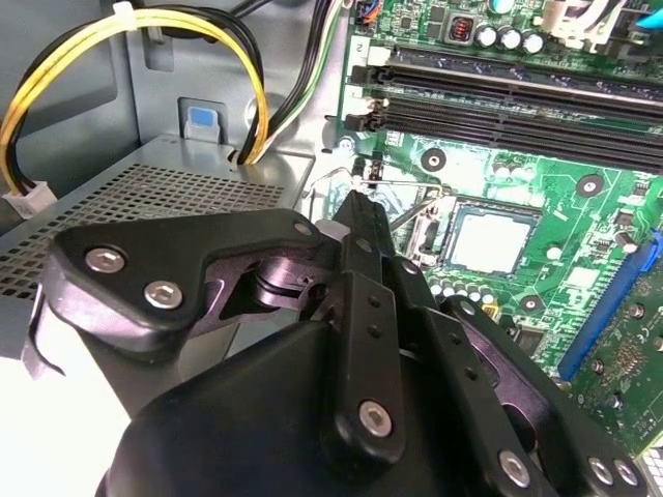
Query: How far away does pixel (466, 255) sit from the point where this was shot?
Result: ~21.9 centimeters
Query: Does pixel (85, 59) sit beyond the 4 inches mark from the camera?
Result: yep
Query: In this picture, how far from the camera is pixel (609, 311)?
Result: ~21.8 centimeters
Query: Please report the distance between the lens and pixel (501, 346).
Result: ~10.9 centimeters
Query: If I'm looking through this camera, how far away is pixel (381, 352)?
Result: ~7.8 centimeters
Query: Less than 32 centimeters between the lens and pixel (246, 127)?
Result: yep
